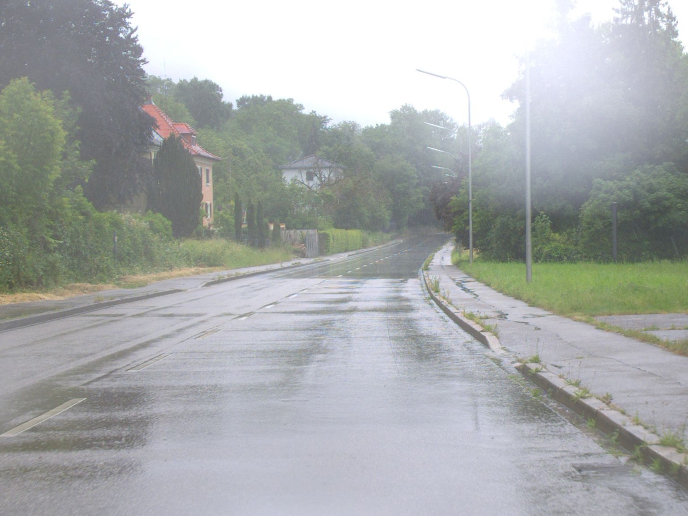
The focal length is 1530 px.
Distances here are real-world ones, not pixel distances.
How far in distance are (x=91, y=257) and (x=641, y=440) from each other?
3927 cm

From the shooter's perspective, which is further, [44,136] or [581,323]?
[44,136]

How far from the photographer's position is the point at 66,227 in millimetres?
46436

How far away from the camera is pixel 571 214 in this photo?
73293 mm

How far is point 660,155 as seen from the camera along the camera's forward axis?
74241mm

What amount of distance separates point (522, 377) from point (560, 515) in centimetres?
830

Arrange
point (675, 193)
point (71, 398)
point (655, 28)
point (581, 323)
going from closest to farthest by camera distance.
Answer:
point (71, 398) → point (581, 323) → point (675, 193) → point (655, 28)

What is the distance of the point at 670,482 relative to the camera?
32.1 ft

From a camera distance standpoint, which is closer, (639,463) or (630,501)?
(630,501)

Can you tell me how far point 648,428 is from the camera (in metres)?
11.4

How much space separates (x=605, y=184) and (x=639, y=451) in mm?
66650

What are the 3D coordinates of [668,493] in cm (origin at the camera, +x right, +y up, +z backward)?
(200, -145, -944)

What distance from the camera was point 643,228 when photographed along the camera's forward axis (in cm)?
6391

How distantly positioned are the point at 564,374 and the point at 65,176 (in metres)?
26.5

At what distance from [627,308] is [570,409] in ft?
43.1

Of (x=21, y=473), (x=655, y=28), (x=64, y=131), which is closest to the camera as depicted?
(x=21, y=473)

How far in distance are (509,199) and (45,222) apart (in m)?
35.9

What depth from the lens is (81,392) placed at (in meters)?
15.7

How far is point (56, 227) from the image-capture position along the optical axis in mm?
43644

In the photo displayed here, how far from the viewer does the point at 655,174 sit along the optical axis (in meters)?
64.3

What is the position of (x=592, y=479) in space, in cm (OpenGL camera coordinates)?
(165, -146, -1017)

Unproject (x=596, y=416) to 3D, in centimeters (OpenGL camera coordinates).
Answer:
(215, -134, -1298)
